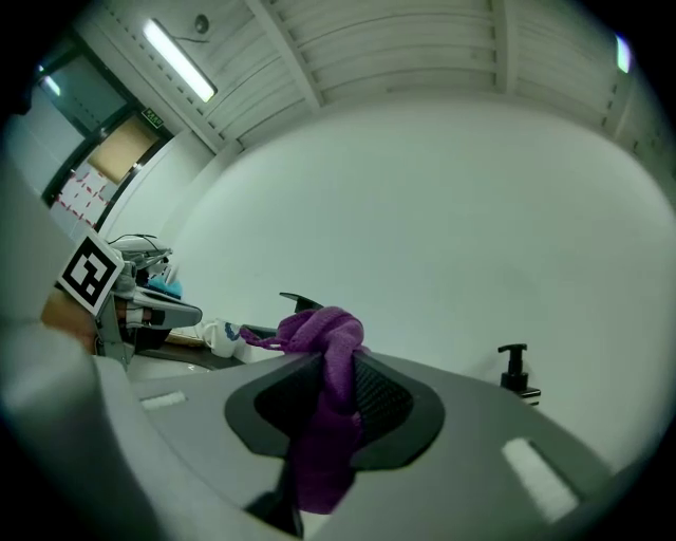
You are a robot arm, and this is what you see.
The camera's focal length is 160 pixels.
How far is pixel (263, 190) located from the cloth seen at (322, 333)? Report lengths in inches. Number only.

33.9

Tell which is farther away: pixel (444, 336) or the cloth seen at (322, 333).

pixel (444, 336)

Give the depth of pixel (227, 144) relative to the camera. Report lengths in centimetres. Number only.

167.7

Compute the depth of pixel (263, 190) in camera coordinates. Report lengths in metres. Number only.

0.729

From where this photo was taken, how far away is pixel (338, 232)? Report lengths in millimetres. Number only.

406

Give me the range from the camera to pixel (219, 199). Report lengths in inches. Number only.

41.5

